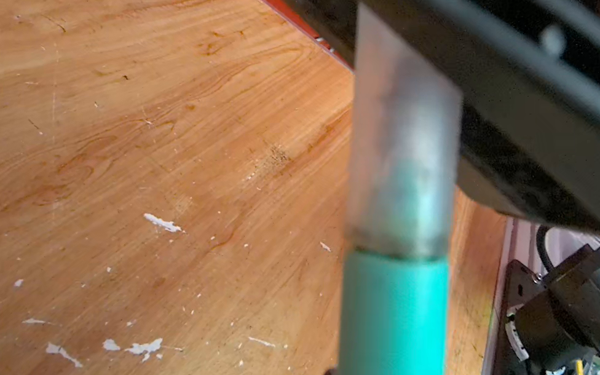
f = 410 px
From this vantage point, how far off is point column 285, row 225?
0.393 meters

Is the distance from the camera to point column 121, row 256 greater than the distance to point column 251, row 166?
no

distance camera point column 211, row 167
0.403 meters

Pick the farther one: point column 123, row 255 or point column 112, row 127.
point column 112, row 127

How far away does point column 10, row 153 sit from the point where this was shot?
0.341 meters

